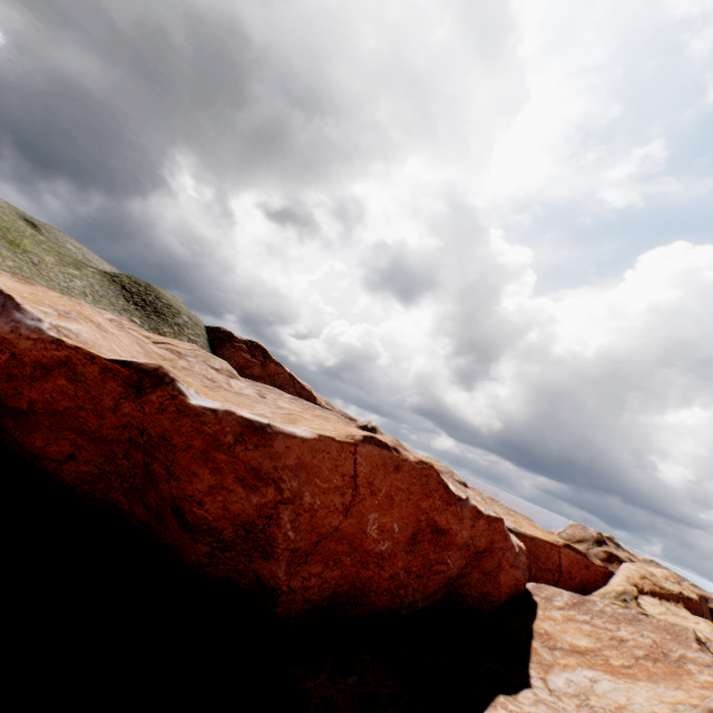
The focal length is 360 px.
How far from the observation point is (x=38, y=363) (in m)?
12.7

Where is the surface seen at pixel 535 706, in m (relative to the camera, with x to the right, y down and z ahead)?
(7.26, 14.23, 14.48)

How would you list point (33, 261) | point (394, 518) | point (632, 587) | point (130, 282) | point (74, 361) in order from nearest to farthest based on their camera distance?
point (74, 361)
point (394, 518)
point (632, 587)
point (33, 261)
point (130, 282)

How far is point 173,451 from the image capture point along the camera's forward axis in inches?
524

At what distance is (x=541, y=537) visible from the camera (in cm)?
3550

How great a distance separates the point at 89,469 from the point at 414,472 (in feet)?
45.1

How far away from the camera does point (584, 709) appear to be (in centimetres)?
1516

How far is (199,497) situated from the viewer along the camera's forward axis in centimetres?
1338

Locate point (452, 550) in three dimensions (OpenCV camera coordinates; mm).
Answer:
(5250, 10591, 19422)

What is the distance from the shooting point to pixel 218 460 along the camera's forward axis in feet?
42.8

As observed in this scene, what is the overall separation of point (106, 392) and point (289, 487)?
303 inches

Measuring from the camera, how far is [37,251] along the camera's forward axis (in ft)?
142

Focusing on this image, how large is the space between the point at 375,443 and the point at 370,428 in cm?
1908

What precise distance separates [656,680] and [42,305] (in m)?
32.3

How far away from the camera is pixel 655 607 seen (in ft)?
101

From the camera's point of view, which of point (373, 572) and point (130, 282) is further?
point (130, 282)

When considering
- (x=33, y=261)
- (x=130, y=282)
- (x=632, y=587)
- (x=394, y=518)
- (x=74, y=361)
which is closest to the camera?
(x=74, y=361)

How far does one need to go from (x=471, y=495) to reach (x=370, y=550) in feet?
123

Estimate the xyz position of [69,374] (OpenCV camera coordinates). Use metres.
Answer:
(-10.44, 0.67, 12.98)

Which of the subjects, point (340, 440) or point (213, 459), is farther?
point (340, 440)

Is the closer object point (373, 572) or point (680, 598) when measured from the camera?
point (373, 572)

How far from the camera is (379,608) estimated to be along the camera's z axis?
1756 centimetres

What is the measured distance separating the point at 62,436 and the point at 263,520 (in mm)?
8487
